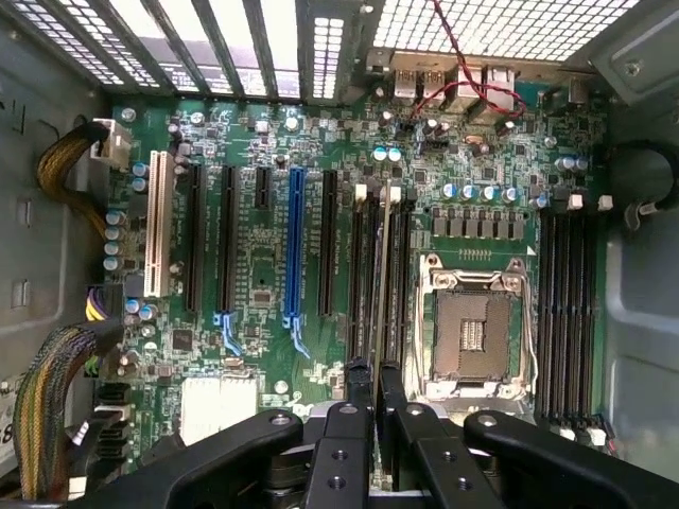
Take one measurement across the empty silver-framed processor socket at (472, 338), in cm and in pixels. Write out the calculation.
Actual size ≈ 8.0 cm
Endpoints: (469, 396), (477, 270)
Size in the image = √((477 - 469)² + (396 - 270)²) = 126 px
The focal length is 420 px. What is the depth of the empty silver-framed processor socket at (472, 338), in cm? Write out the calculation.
Distance from the camera = focal length × actual size / size in the image = 420 × 8.0 / 126 = 26.7 cm
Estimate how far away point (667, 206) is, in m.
0.23
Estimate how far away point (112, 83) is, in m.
0.24
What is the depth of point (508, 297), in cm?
26.8
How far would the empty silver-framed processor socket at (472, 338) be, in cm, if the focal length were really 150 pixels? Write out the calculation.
Distance from the camera = focal length × actual size / size in the image = 150 × 8.0 / 126 = 9.5 cm
